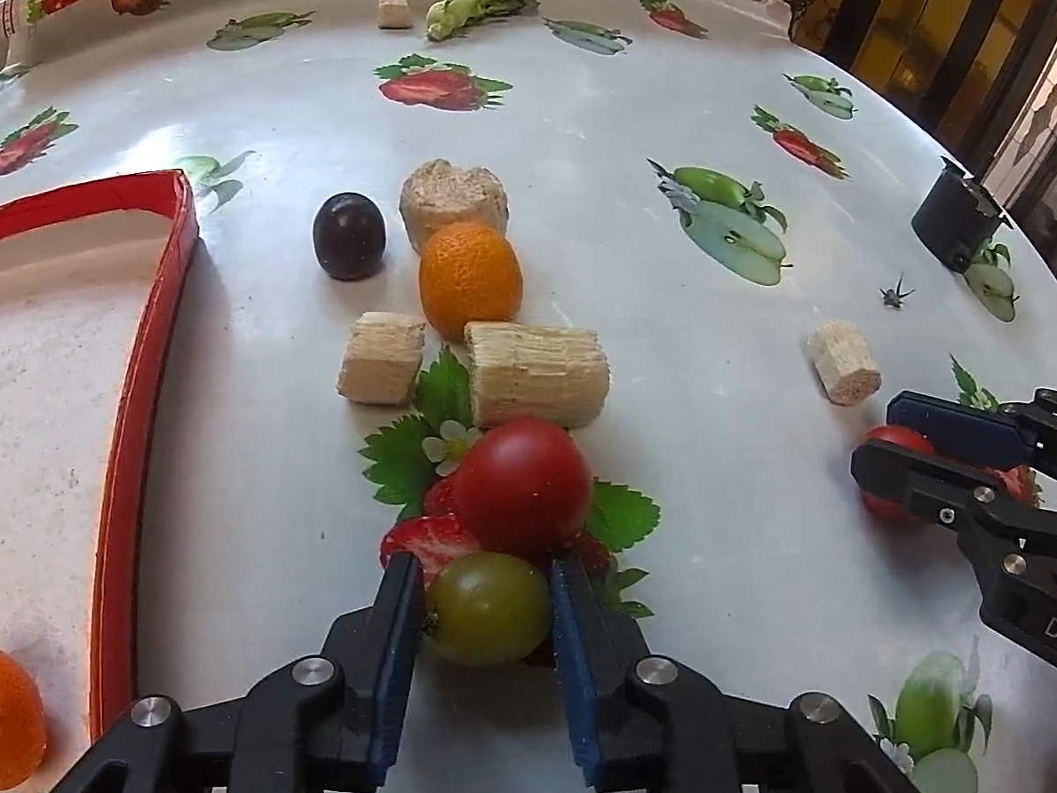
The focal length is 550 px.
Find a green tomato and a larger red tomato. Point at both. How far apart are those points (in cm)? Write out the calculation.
Green tomato: at (490, 608), depth: about 10.6 cm
Larger red tomato: at (524, 486), depth: about 11.9 cm
Difference in the image plane: about 2.5 cm
Depth difference = 11.9 - 10.6 = 1.3 cm
Distance = sqrt(difference in the image plane^2 + depth difference^2) = sqrt(2.5^2 + 1.3^2) = 2.8 cm
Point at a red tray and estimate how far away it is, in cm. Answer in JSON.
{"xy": [151, 342], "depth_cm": 12.7}
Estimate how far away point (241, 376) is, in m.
0.153
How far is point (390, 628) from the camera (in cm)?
9.1
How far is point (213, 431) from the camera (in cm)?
14.3
